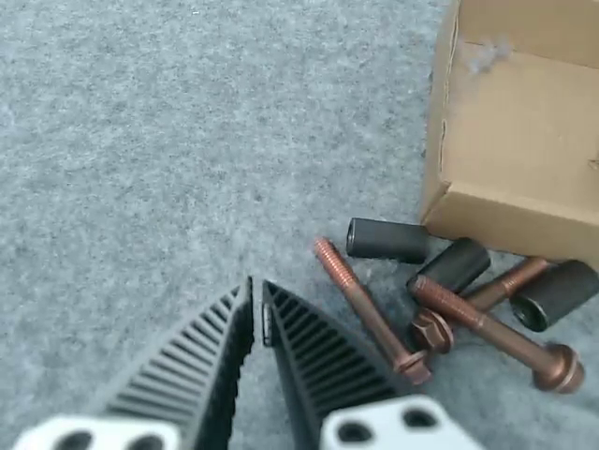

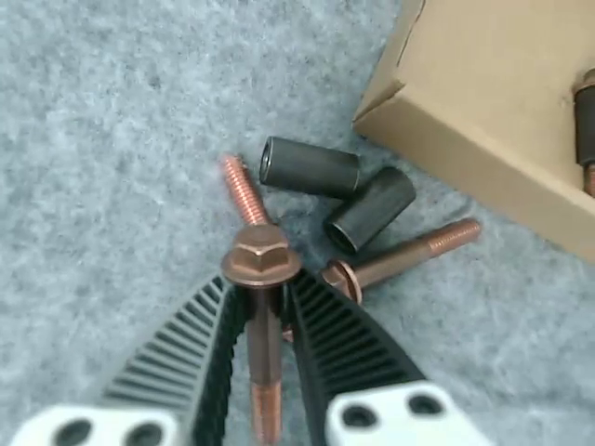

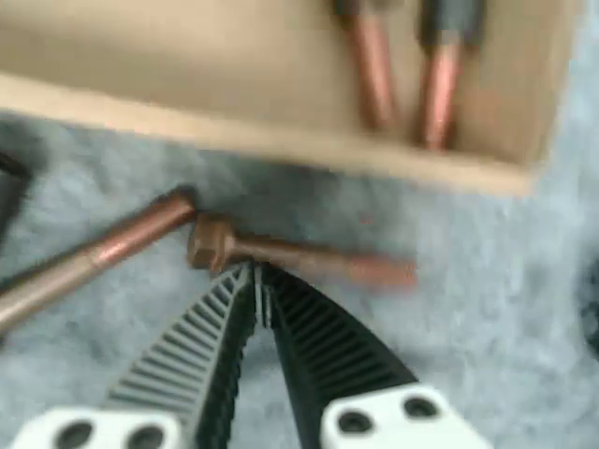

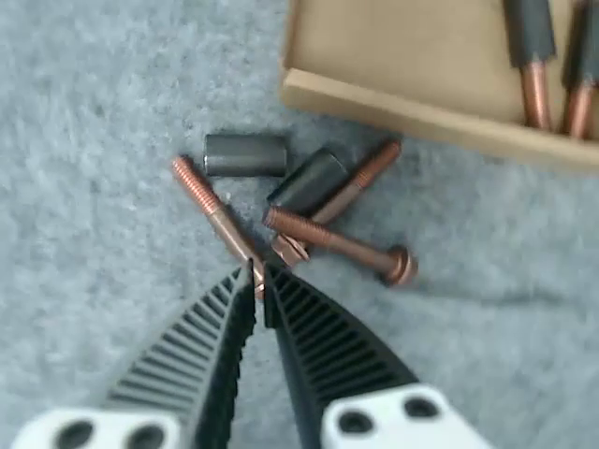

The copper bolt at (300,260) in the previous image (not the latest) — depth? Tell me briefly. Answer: Roughly 0.128 m from the viewpoint.
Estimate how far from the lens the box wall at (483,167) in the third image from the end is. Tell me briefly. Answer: Roughly 0.152 m.
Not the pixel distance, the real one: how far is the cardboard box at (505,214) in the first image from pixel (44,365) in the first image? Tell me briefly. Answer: approx 0.192 m
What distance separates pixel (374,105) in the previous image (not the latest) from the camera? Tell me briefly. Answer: 0.128 m, roughly.
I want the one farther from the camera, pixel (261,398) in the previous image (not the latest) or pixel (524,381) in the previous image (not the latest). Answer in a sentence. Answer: Pixel (524,381) in the previous image (not the latest) lies farther out.
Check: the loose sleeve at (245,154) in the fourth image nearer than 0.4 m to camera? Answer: Yes
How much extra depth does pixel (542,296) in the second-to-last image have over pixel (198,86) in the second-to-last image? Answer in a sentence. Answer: The gap is 0.025 m.
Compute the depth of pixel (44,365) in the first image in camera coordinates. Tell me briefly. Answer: Close to 0.167 m.
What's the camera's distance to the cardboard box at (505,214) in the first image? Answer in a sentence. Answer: That's 0.167 m.
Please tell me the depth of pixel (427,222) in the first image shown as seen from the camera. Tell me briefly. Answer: Maybe 0.185 m.
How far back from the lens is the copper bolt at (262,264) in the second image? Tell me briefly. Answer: Roughly 0.113 m from the viewpoint.
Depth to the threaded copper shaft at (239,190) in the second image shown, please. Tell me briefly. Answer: Somewhere near 0.149 m.
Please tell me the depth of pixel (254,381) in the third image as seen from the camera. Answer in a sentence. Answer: I'd say 0.130 m.
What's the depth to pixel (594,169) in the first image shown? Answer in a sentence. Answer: It's roughly 0.213 m from the lens.
